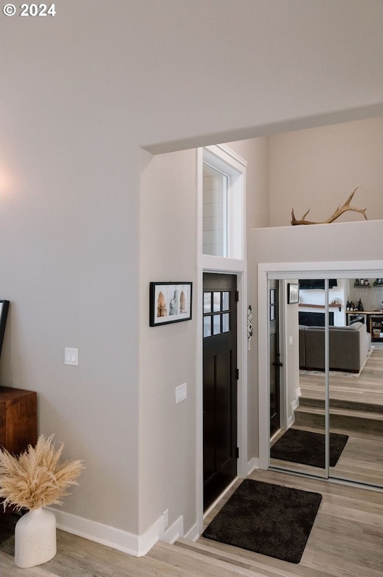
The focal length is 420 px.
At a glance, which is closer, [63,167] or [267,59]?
[267,59]

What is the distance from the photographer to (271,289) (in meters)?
4.18

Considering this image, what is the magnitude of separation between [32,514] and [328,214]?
3.85 m

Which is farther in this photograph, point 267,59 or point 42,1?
point 42,1

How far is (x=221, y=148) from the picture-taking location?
135 inches

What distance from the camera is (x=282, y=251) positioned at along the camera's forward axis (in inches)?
161

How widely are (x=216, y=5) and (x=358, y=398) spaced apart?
335 centimetres

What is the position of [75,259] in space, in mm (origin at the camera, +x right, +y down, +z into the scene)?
(-698, -173, 2537)

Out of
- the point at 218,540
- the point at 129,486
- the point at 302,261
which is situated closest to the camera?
the point at 129,486

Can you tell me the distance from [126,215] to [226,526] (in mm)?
2393

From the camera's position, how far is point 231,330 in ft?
12.6

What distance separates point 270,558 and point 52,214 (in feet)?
8.67

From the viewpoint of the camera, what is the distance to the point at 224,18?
212cm

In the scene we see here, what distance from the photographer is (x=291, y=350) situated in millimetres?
4152

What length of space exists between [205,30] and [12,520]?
9.97ft

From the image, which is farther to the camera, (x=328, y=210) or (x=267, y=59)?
(x=328, y=210)

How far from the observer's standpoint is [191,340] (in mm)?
2943

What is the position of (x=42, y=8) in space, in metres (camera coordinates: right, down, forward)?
(-0.94, -1.77, 2.67)

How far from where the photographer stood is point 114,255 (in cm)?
241

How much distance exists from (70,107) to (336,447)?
11.9 ft

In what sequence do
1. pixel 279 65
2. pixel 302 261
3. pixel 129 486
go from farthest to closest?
1. pixel 302 261
2. pixel 129 486
3. pixel 279 65

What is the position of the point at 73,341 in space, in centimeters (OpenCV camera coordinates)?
(-71, 32, 255)

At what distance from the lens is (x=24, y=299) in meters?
2.73
